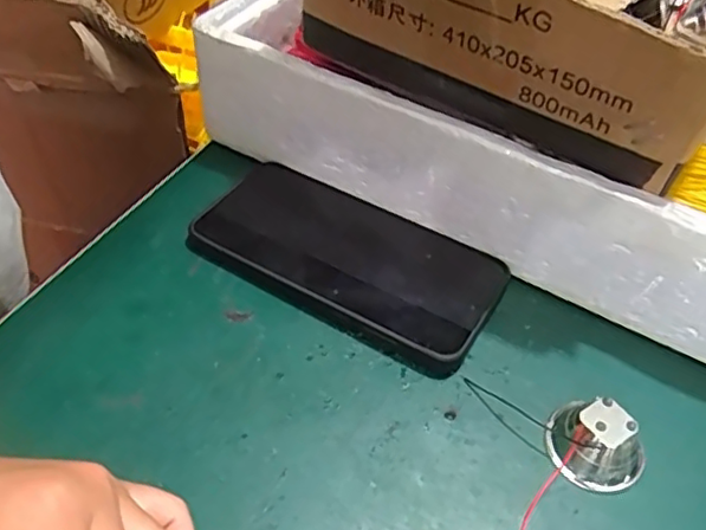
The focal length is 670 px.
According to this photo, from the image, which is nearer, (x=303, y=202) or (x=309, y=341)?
(x=309, y=341)

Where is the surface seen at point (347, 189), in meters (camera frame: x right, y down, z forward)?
(-0.004, -0.044, 0.396)

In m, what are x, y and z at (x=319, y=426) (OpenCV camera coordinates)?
(-0.015, 0.074, 0.306)

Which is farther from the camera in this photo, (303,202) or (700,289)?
(303,202)

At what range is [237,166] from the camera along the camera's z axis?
0.423 metres

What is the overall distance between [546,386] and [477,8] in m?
0.179

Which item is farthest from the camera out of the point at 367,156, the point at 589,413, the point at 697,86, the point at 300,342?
the point at 367,156

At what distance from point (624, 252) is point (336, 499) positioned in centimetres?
17.8

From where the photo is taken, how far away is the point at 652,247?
0.313m

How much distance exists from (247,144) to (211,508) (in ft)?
0.730

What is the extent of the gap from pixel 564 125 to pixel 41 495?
10.12 inches

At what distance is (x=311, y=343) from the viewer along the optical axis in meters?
0.335

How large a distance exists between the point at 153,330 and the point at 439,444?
150 mm

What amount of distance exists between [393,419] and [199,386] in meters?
0.092

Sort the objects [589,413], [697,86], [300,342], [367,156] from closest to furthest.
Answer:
[697,86] < [589,413] < [300,342] < [367,156]

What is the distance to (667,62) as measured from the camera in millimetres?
259

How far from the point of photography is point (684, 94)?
264 mm

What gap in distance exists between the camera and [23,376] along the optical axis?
309 millimetres

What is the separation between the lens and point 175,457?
291 mm

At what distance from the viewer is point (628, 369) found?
338mm

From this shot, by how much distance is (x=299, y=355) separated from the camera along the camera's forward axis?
0.330 m

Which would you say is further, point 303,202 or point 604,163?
point 303,202

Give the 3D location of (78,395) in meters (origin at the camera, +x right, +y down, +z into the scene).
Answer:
(-0.126, 0.060, 0.305)
